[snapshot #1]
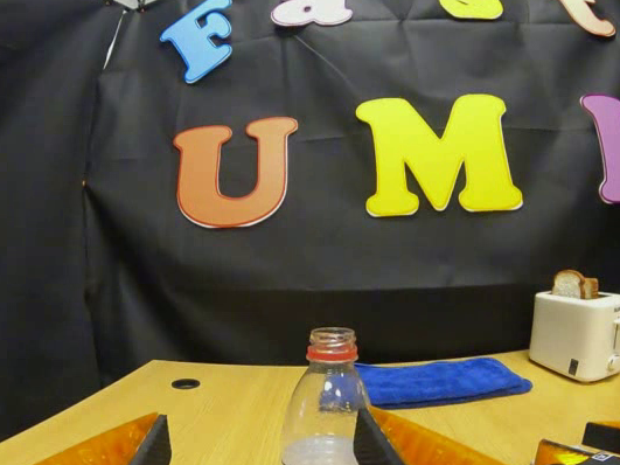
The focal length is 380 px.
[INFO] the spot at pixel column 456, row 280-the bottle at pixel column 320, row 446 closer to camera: the bottle at pixel column 320, row 446
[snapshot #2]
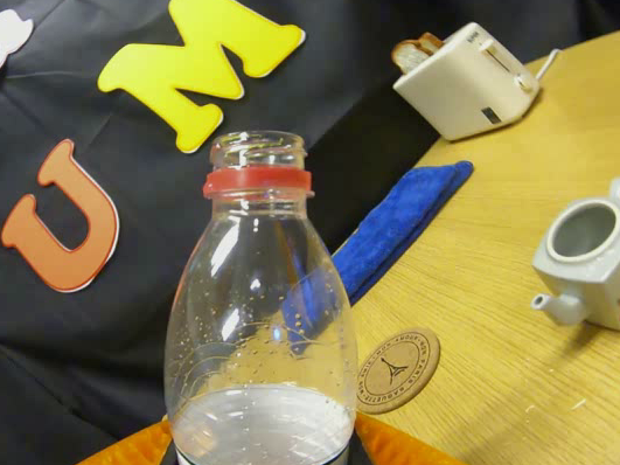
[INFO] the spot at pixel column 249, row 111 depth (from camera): 61cm
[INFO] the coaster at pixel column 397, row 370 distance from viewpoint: 29cm
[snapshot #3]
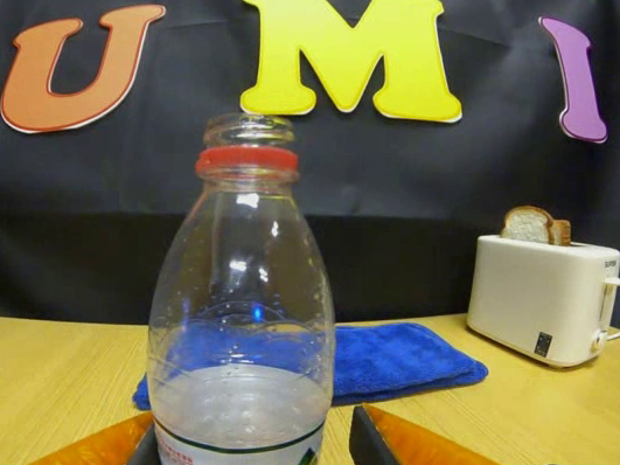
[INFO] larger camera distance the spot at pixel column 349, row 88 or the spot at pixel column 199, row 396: the spot at pixel column 349, row 88
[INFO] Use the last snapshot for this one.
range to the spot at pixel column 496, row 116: 54cm
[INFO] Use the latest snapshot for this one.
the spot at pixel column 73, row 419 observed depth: 21cm
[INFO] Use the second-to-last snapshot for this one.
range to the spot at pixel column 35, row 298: 60cm
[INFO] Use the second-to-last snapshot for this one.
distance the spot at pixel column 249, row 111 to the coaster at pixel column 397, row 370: 52cm
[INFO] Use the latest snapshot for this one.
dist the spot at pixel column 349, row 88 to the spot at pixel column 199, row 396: 52cm
